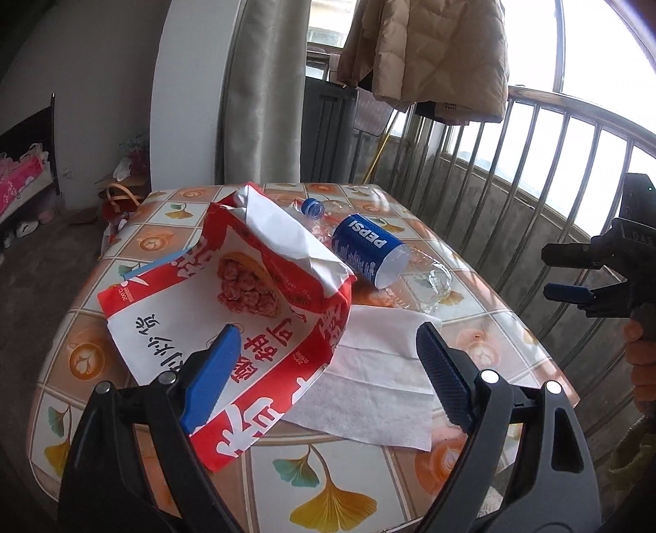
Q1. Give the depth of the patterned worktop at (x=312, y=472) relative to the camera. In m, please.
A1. 0.120 m

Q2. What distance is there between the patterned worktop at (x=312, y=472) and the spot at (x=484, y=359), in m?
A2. 0.209 m

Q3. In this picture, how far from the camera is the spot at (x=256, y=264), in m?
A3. 0.206 m

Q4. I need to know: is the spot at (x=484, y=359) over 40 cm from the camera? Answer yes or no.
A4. no

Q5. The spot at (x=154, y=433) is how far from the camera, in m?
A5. 0.042 m

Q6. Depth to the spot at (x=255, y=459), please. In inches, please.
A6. 4.7 in

